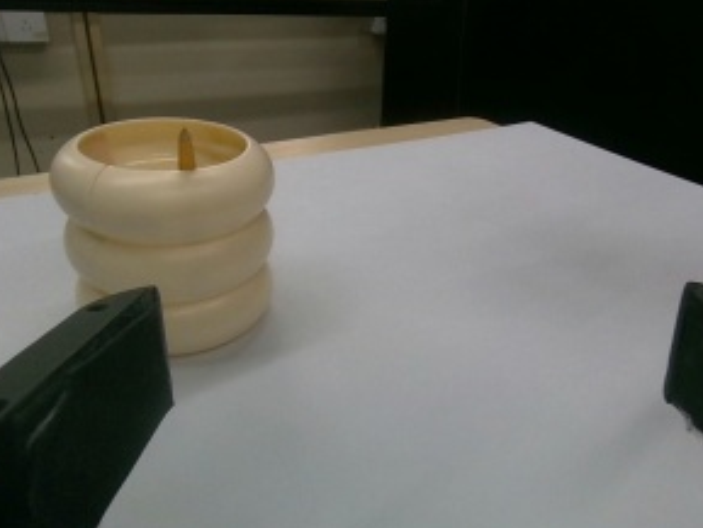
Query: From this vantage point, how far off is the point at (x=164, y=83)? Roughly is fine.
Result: 151 cm
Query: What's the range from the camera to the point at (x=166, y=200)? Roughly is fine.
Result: 22 cm
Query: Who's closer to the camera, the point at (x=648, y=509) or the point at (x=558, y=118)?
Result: the point at (x=648, y=509)
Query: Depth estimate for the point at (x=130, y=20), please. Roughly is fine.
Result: 139 cm
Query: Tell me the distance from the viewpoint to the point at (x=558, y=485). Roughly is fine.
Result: 22 cm
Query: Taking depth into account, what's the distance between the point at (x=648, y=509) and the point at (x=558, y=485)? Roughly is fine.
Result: 4 cm
